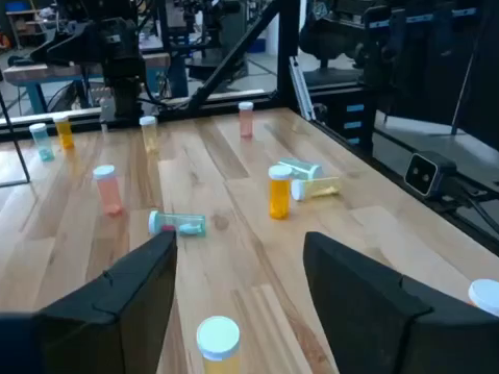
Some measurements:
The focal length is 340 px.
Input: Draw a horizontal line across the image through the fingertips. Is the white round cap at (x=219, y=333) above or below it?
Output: below
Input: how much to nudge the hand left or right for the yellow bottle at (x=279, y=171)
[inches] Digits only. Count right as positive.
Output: 2.4
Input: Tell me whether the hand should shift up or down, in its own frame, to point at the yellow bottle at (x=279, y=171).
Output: down
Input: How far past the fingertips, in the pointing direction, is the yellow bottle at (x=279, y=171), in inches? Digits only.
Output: 10.6
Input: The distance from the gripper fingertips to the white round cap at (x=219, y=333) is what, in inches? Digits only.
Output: 4.6
